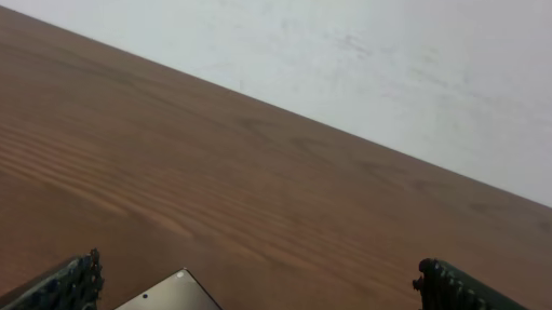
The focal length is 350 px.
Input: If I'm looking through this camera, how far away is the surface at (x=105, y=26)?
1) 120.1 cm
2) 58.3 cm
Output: 2) 58.3 cm
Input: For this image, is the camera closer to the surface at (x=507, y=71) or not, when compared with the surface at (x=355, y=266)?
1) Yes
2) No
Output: 2) No
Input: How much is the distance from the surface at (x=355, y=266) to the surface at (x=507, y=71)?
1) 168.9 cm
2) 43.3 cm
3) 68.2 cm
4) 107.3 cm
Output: 2) 43.3 cm
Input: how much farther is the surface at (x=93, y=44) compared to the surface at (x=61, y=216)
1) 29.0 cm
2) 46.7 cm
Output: 1) 29.0 cm
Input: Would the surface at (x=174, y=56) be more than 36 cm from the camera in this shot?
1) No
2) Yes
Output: 2) Yes
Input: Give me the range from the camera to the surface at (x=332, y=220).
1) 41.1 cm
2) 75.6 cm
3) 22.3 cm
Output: 1) 41.1 cm
